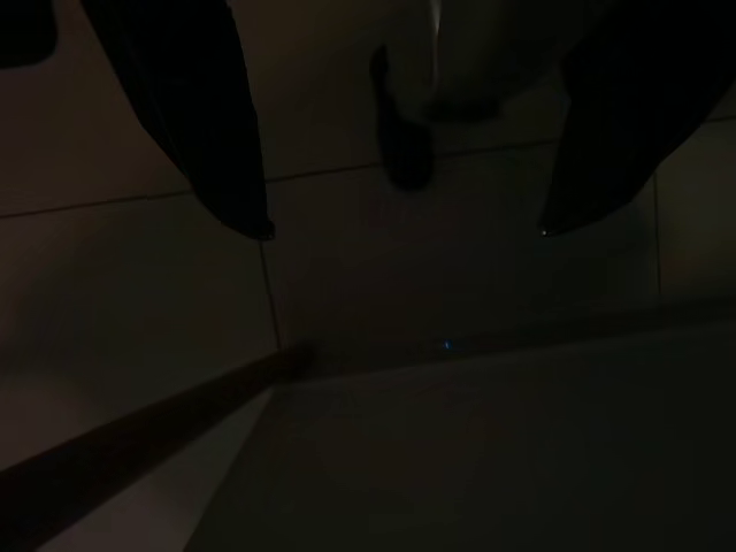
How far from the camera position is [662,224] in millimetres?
668

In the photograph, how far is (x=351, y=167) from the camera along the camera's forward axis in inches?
25.72

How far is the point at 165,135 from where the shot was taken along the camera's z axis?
0.075 m

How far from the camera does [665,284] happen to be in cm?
67.8

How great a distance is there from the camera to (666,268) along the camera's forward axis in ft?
2.217

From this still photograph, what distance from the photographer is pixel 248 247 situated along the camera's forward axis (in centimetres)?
68.4

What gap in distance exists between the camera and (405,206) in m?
0.663
